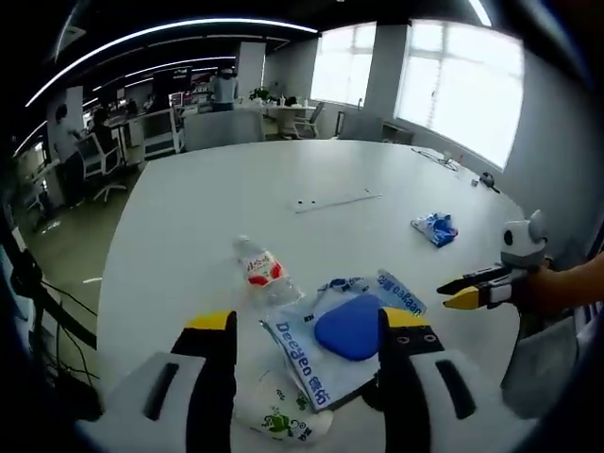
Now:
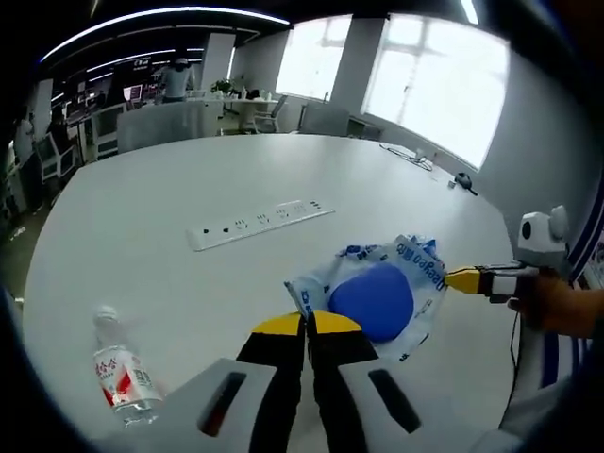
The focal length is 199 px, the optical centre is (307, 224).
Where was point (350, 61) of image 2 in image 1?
[379, 68]
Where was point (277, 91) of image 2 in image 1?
[313, 97]
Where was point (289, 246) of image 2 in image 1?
[354, 213]
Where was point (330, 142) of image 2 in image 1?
[370, 147]
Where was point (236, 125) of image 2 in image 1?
[275, 130]
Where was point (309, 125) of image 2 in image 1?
[346, 131]
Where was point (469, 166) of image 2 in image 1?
[493, 166]
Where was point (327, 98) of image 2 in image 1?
[360, 104]
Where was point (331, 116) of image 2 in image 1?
[366, 122]
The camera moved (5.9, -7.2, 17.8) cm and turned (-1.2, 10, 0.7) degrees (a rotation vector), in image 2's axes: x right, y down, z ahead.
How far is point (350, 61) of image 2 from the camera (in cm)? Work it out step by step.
Match in image 1: (379, 68)
Lens distortion: too large to triangulate
Estimated depth ≈ 217.7 cm
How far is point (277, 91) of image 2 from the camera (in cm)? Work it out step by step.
Match in image 1: (313, 97)
Lens distortion: too large to triangulate
Estimated depth ≈ 365.8 cm
